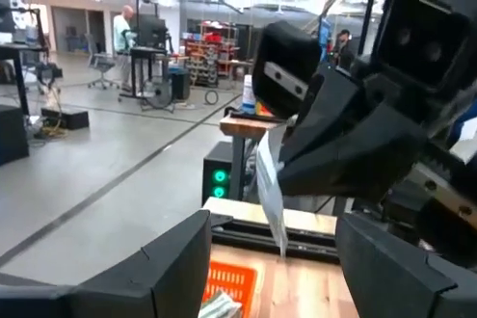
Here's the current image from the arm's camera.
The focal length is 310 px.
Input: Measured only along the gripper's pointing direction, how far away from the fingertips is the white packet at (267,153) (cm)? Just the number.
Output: 3.8
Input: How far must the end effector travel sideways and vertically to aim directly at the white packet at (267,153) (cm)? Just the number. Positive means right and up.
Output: (-0.3, +1.7)
